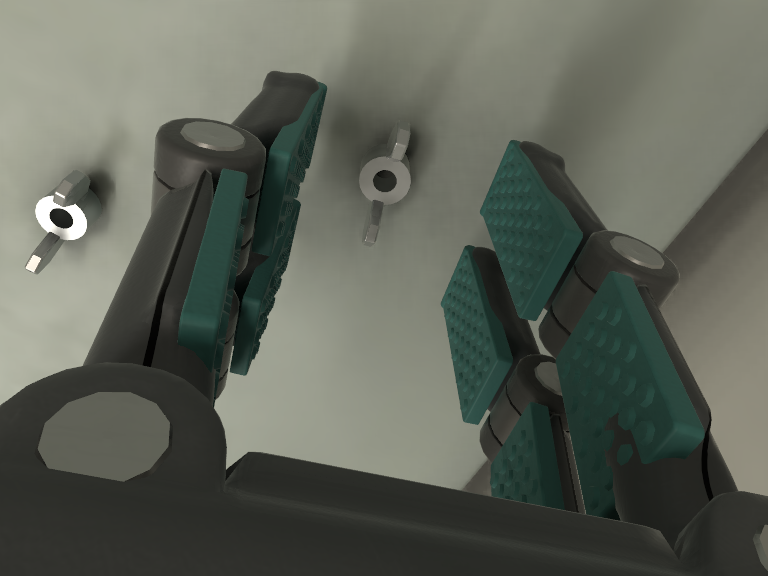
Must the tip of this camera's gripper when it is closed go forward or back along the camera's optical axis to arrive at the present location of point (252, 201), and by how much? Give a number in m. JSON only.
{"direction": "back", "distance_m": 0.043}

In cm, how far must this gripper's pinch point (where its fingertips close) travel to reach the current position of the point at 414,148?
4.4

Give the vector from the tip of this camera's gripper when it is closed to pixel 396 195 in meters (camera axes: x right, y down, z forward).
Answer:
(0.002, -0.015, 0.030)

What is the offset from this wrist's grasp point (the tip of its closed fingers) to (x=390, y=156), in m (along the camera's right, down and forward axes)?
(0.000, -0.023, 0.015)

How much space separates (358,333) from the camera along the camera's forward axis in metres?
0.20

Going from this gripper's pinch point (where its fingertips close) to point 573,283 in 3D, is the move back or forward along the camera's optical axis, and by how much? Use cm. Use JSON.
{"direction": "back", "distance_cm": 3.3}

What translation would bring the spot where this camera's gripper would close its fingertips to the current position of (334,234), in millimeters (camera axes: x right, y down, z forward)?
(-17, -6, 48)

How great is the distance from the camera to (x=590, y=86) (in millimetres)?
151

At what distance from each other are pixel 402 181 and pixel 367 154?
13 millimetres

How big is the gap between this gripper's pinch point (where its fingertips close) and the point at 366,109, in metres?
0.05

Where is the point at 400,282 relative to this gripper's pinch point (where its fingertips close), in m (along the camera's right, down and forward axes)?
(0.004, 0.010, 0.058)

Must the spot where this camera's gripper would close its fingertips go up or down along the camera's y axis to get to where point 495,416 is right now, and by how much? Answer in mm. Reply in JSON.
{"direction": "down", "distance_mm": 38}

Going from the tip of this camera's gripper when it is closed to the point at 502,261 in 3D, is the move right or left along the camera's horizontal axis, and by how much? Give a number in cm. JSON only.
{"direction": "right", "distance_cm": 2.4}

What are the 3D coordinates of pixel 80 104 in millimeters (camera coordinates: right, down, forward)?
(-84, -51, 155)

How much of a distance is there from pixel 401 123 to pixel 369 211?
0.03m

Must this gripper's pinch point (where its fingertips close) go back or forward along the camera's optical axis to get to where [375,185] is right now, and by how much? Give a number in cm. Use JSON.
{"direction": "forward", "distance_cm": 3.0}

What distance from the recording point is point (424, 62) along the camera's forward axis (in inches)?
5.82

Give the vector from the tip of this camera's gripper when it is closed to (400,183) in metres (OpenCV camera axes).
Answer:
(0.003, -0.018, 0.028)

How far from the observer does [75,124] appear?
158 millimetres
